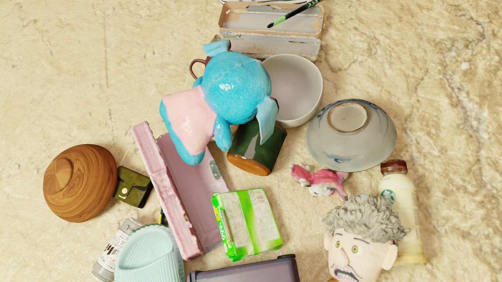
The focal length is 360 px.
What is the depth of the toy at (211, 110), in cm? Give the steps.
Opposite edges: (160, 114), (271, 80)
Physical size ≈ 18.6 cm
Size in the image = √((271 − 160)² + (114 − 80)²) = 116 px
Depth = focal length × physical size ÷ size in the image = 360 × 18.6 ÷ 116 = 57.7 cm
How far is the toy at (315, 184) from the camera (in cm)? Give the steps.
Opposite edges: (290, 168), (348, 176)
Physical size ≈ 9.8 cm
Size in the image = √((348 − 290)² + (176 − 168)²) = 59 px
Depth = focal length × physical size ÷ size in the image = 360 × 9.8 ÷ 59 = 59.8 cm
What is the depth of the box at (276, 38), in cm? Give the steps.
Opposite edges: (218, 24), (322, 30)
Physical size ≈ 21.0 cm
Size in the image = √((322 − 218)² + (30 − 24)²) = 104 px
Depth = focal length × physical size ÷ size in the image = 360 × 21.0 ÷ 104 = 72.7 cm
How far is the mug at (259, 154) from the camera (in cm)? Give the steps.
Opposite edges: (276, 122), (254, 174)
Physical size ≈ 9.6 cm
Size in the image = √((276 − 254)² + (174 − 122)²) = 56 px
Depth = focal length × physical size ÷ size in the image = 360 × 9.6 ÷ 56 = 61.7 cm
